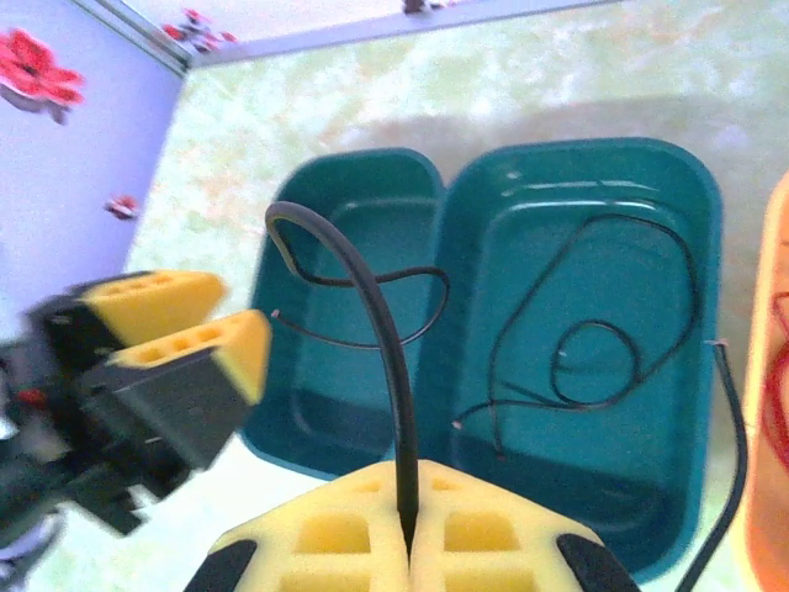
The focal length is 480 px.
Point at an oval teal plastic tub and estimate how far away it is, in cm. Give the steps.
Position in the image: (620, 468)
Edges: (426, 336), (713, 367)
Size in pixels = √((713 − 426)² + (367 − 336)²) = 289 px
Actual size ≈ 16.1 cm
Depth = focal length × actual size ÷ size in pixels = 480 × 16.1 ÷ 289 = 26.7 cm
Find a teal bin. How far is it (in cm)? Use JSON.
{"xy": [576, 249], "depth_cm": 33.6}
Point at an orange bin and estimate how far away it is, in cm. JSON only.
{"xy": [771, 502], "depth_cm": 25.7}
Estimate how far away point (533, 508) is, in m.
0.071
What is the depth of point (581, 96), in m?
0.365
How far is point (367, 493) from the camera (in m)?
0.077
